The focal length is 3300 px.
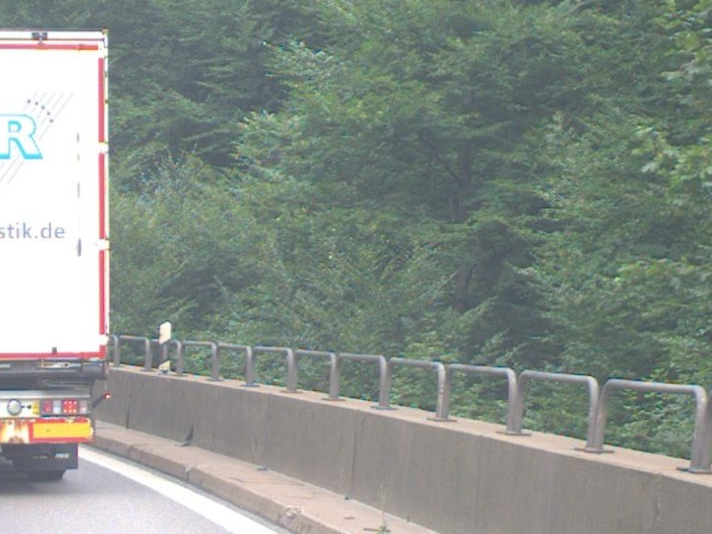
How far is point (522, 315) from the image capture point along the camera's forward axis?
2653 inches

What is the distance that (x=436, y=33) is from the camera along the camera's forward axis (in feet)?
196

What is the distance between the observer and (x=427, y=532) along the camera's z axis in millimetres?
21322

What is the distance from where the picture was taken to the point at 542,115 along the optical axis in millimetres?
60002

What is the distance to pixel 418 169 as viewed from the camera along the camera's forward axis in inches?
2475

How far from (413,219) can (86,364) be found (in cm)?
3086

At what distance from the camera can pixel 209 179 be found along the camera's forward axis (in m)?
72.8

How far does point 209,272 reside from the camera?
225ft

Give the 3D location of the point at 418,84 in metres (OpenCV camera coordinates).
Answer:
(1.10, -3.22, 58.72)

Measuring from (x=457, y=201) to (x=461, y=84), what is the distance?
8.24 feet

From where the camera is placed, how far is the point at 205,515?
24.8 m

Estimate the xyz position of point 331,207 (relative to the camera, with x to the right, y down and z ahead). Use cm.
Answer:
(-41, -99, 5620)

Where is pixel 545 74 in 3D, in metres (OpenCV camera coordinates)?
(3.80, -3.83, 66.70)

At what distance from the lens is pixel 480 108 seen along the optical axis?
59418mm
